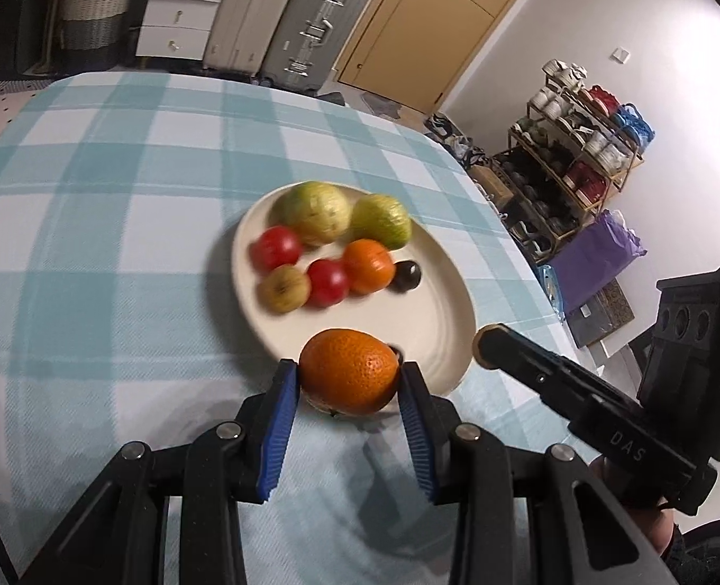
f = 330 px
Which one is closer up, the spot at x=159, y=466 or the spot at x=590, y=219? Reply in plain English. It's the spot at x=159, y=466.
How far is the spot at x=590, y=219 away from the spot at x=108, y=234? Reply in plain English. Approximately 1940 mm.
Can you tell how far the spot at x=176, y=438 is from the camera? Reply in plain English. Looks like 144 mm.
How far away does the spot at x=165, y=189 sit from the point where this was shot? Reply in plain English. I'd say 231 mm.
